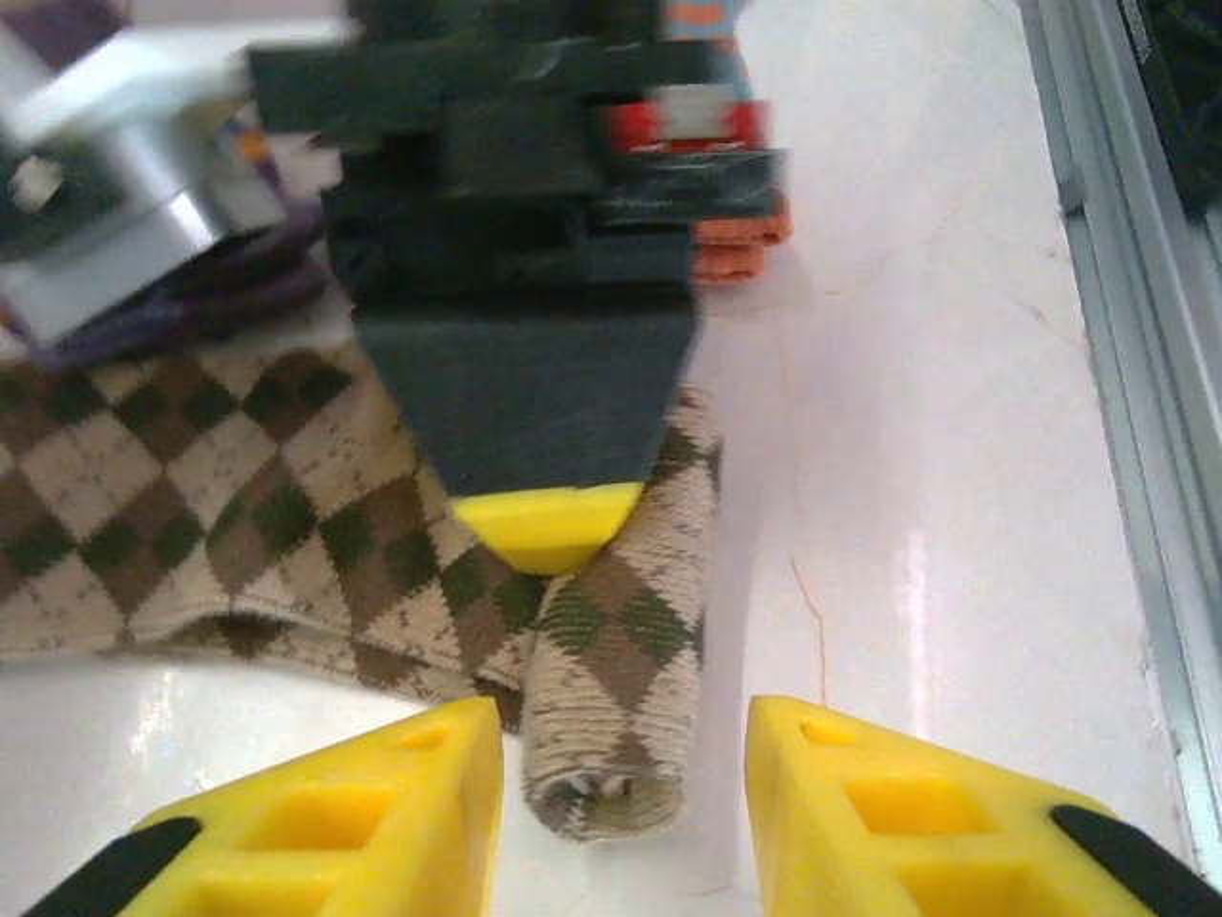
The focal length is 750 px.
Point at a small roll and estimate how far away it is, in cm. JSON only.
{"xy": [611, 734], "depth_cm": 12.9}
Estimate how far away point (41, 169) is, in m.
0.112
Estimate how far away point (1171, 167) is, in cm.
26.4
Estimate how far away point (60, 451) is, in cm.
17.3
